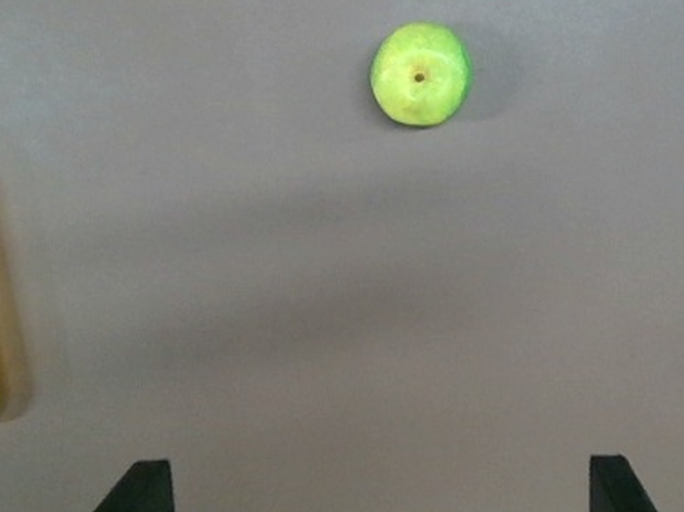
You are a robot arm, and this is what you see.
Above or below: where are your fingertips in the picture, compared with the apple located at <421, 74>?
below
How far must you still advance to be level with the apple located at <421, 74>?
39.7 centimeters
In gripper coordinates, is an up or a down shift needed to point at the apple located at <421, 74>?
up
